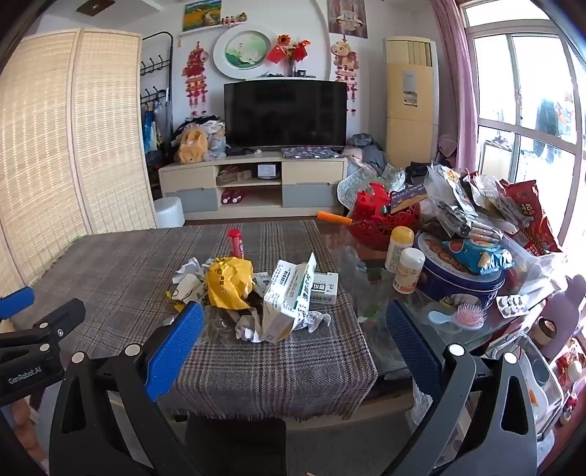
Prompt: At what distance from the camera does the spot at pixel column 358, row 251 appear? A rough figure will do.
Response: Somewhere near 24 inches.

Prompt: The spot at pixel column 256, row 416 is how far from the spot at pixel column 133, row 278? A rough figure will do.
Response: I'd say 16 inches.

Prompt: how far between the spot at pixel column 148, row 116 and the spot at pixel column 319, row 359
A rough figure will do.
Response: Around 94 inches, point to point.

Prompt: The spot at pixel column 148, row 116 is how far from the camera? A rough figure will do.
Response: The spot at pixel column 148, row 116 sits about 63 inches away.

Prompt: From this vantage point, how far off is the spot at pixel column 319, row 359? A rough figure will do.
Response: Estimated at 12 inches.

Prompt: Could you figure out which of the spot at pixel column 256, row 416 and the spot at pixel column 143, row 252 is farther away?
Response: The spot at pixel column 143, row 252, it's more distant.

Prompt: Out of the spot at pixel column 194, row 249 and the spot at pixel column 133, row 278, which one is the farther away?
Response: It would be the spot at pixel column 194, row 249.

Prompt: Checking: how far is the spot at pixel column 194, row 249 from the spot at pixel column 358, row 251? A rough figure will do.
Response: Estimated: 18 inches.

